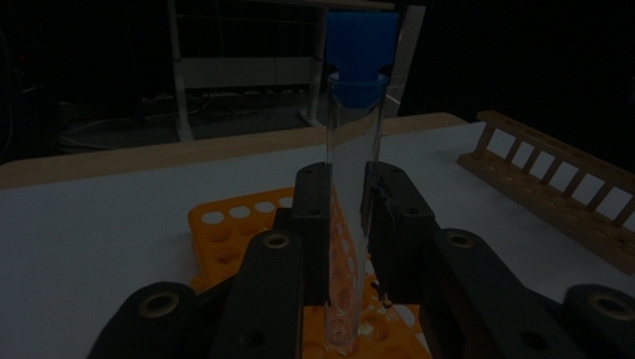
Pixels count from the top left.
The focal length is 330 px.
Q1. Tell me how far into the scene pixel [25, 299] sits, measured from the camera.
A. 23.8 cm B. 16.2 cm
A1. A. 23.8 cm

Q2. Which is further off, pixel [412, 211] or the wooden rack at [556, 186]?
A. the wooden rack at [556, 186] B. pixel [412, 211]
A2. A. the wooden rack at [556, 186]

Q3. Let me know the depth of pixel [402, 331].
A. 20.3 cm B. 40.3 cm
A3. A. 20.3 cm

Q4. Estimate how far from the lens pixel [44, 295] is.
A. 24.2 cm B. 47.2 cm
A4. A. 24.2 cm

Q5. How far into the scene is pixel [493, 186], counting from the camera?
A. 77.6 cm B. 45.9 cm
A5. B. 45.9 cm

